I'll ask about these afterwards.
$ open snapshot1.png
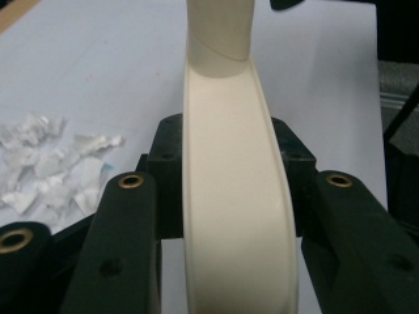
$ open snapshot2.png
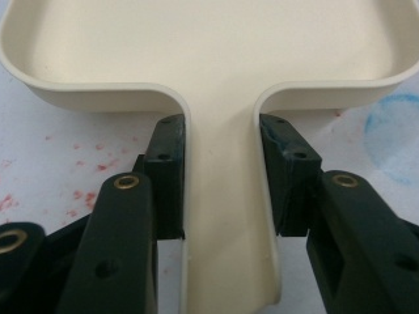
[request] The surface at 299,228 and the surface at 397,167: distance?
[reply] 8.4 centimetres
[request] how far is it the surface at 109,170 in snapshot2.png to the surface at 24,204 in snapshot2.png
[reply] 4.4 centimetres
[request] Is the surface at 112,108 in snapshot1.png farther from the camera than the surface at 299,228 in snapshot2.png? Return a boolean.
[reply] true
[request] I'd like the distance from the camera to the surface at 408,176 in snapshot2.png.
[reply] 13.3 centimetres
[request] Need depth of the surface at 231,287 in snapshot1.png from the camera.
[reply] 6.6 centimetres
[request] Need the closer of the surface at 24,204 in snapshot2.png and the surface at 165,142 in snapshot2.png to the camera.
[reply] the surface at 165,142 in snapshot2.png
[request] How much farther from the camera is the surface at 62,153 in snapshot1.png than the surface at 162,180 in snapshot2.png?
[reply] 18.5 centimetres
